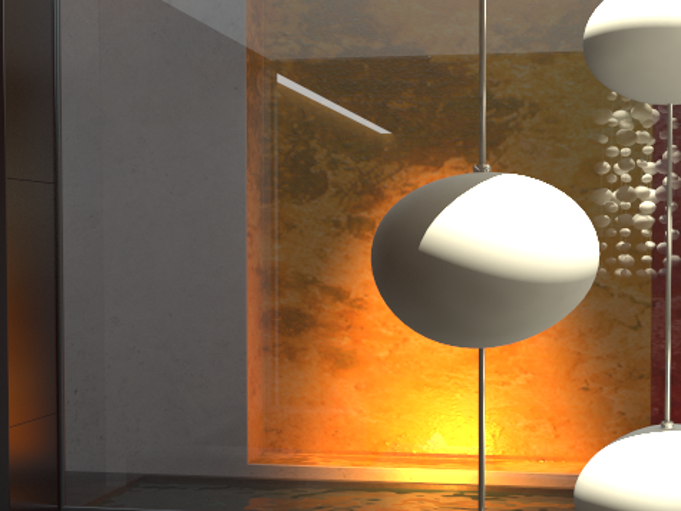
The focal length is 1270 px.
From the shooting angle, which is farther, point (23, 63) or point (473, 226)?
point (23, 63)

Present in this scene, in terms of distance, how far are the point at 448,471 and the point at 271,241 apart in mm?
1171

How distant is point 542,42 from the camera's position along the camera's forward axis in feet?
16.3

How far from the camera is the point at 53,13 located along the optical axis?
537 cm

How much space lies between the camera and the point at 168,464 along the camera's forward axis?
5.30m

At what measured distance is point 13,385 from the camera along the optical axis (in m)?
4.98

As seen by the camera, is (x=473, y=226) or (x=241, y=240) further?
(x=241, y=240)

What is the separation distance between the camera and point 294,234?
5.18 meters

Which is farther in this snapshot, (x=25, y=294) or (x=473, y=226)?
(x=25, y=294)

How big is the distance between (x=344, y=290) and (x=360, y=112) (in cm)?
72

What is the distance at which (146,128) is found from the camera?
5310 millimetres

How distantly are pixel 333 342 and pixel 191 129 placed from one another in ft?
3.45

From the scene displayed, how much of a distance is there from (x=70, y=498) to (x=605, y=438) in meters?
2.25

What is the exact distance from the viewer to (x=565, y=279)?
1.35 ft

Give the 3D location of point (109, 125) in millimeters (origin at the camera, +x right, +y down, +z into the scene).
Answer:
(-959, -538, 5341)

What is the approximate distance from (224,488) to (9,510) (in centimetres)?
86

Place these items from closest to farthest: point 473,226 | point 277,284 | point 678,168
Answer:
point 473,226 → point 678,168 → point 277,284

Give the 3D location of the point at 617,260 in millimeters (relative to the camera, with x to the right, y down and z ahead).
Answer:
(1077, 20, 4919)

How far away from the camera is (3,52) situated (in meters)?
4.92

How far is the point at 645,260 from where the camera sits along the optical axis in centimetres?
489

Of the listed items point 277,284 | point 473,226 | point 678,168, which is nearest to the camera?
point 473,226

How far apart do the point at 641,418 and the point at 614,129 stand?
1124 millimetres

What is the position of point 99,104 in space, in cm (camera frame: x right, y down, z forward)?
(-100, -63, 535)
